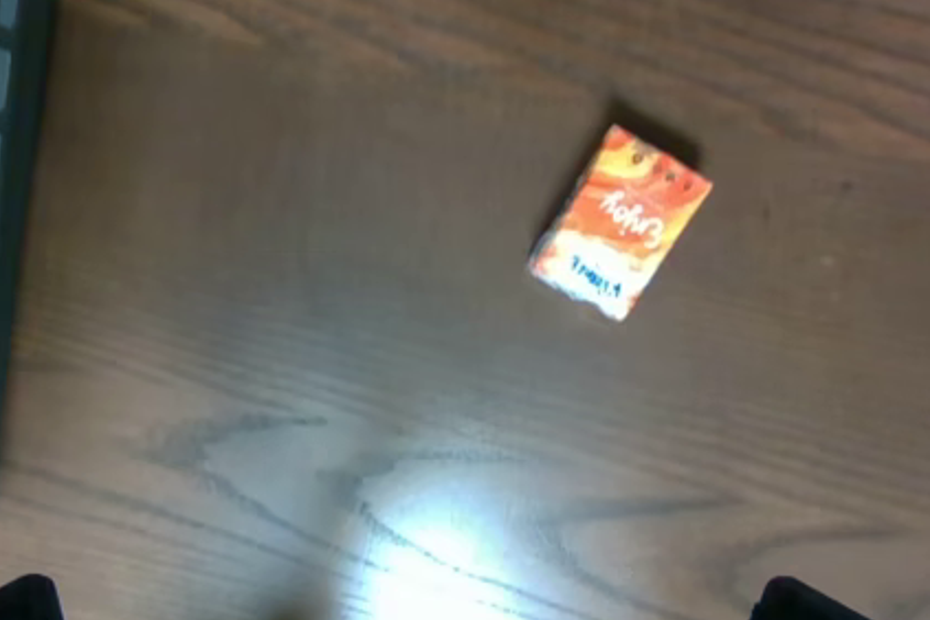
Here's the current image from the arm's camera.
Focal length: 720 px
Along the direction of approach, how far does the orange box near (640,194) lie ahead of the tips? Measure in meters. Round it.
~0.24 m

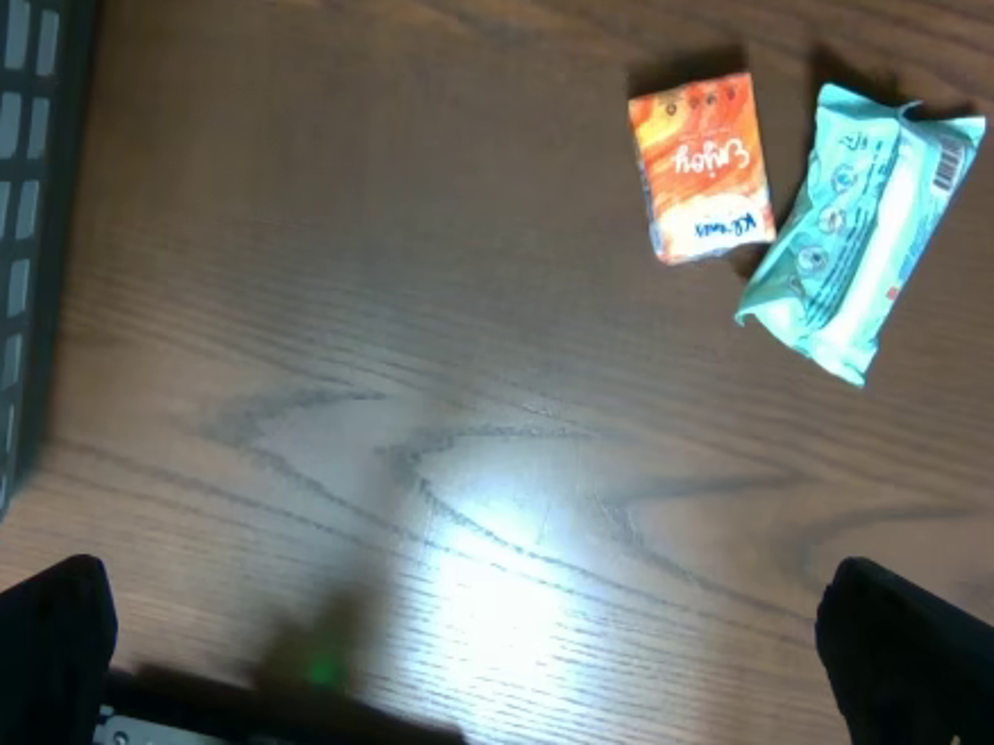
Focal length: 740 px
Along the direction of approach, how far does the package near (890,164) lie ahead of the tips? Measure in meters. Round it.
~0.25 m

